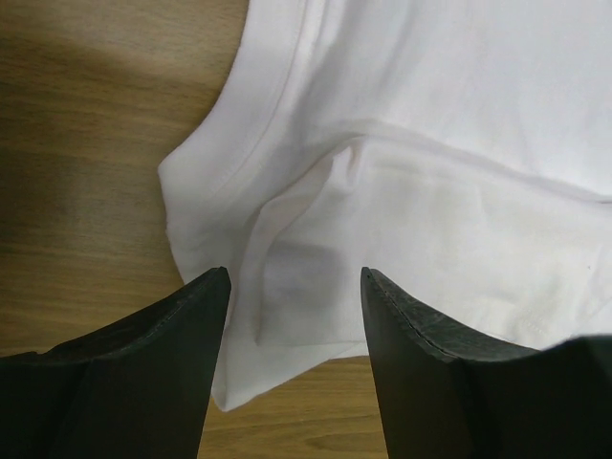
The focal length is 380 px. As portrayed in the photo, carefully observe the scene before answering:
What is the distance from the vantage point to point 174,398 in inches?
3.57

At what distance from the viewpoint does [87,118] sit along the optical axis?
0.138 metres

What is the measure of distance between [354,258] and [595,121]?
0.441ft

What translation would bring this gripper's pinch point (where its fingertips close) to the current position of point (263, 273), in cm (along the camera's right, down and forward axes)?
(-1.3, 0.0, 0.4)

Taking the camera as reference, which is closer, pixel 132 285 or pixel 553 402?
pixel 553 402

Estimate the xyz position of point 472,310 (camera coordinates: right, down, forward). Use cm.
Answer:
(8.6, 4.0, 19.6)

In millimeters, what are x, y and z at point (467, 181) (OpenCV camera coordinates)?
(74, -25, 173)

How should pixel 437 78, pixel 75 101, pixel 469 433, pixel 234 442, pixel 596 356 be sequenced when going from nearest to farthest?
pixel 596 356 < pixel 469 433 < pixel 75 101 < pixel 437 78 < pixel 234 442

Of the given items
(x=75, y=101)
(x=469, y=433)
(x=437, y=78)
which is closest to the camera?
(x=469, y=433)

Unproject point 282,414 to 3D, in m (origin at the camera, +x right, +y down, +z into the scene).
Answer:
(-0.015, 0.100, 0.208)

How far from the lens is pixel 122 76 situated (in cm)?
13.6

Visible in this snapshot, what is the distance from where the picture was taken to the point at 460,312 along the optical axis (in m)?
0.194

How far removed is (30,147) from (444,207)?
0.173 metres

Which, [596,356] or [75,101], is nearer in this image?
[596,356]

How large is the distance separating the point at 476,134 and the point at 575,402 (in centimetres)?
15.5

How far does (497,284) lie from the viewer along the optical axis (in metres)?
0.193

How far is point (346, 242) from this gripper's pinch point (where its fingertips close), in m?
0.031

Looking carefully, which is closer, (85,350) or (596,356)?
(596,356)

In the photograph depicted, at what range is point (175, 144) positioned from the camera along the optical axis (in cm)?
14.8

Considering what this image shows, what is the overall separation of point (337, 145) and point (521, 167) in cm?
9.4

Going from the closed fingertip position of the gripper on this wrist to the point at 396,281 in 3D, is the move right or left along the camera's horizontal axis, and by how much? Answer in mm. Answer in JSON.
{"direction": "right", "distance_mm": 49}

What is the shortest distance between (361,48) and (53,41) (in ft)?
0.365

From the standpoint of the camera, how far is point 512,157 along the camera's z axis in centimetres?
17.5

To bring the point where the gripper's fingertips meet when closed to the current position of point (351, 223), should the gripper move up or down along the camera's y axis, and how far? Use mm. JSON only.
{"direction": "up", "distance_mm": 21}

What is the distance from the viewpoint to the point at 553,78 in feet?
0.548

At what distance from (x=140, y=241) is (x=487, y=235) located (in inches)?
6.35

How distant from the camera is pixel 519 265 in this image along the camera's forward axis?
0.191m
